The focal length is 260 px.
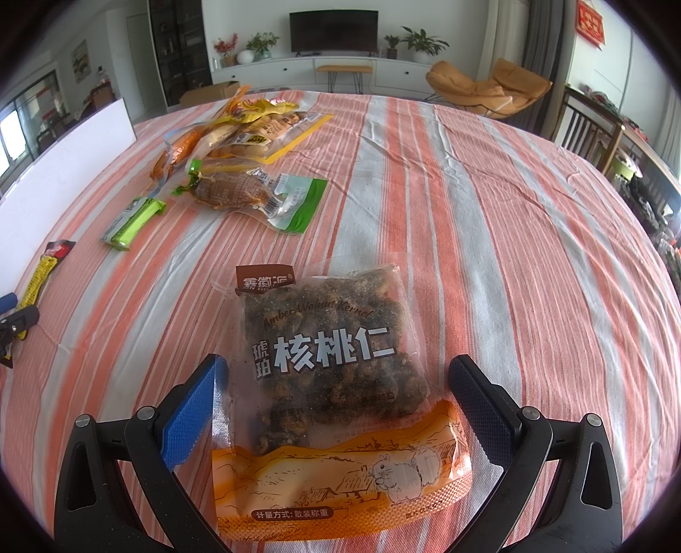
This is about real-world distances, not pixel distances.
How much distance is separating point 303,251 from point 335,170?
0.10m

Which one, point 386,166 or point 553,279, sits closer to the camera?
point 553,279

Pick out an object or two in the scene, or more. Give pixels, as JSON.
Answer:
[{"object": "clear walnut kernel bag", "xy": [332, 370]}]

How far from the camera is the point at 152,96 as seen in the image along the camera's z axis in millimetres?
2439

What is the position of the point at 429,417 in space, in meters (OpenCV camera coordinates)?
(0.034, 0.051, 0.084)

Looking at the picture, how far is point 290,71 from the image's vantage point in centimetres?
199.3

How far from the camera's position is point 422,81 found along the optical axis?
6.197 feet

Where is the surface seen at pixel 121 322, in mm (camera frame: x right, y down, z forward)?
(-140, 26, 126)

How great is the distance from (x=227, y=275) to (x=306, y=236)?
5.5 centimetres

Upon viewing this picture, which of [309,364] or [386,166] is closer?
[309,364]

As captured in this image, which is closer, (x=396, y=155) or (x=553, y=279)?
(x=553, y=279)

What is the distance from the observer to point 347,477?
6.5cm

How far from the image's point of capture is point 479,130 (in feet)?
1.00

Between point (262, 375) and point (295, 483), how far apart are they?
1.67 inches

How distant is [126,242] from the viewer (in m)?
0.15

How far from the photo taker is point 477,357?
0.11m

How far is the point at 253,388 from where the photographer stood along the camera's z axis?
0.09 meters
